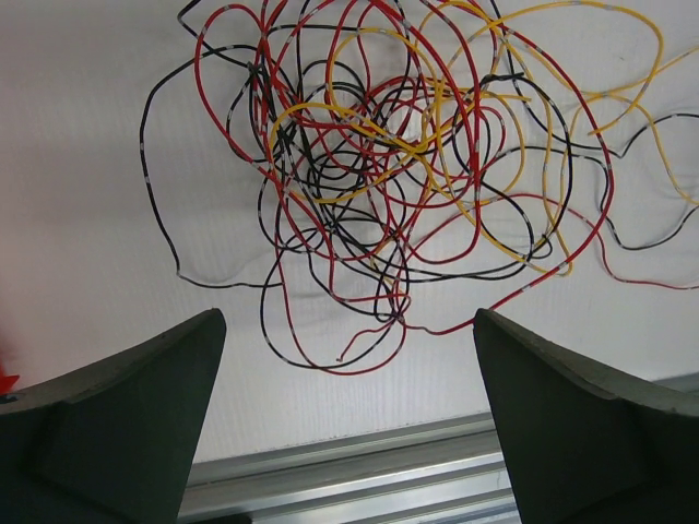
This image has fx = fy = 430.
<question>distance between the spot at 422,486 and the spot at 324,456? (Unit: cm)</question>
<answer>Just about 8.4 cm.</answer>
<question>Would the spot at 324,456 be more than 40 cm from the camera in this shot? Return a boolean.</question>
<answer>false</answer>
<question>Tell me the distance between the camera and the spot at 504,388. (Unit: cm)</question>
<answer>Roughly 11.8 cm.</answer>
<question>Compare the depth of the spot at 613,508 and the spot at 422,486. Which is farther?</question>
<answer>The spot at 422,486 is further.</answer>
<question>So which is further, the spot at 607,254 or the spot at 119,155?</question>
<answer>The spot at 607,254 is more distant.</answer>
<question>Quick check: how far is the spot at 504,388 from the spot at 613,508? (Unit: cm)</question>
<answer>Somewhere around 4.9 cm.</answer>
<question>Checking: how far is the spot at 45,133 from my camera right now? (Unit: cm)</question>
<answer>Close to 19.7 cm.</answer>
